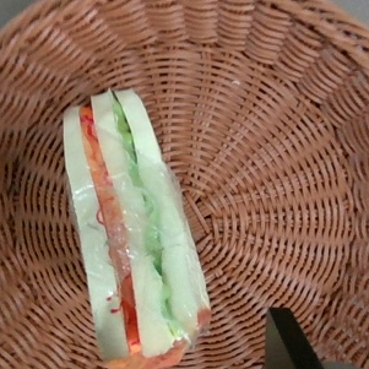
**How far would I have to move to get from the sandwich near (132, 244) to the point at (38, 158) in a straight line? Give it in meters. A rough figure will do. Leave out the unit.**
0.12

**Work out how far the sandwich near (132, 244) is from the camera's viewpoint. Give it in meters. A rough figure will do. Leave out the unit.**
0.21

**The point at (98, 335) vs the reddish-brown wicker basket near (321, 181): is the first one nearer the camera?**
yes

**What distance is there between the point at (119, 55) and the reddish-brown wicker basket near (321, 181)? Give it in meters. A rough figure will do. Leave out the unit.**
0.14

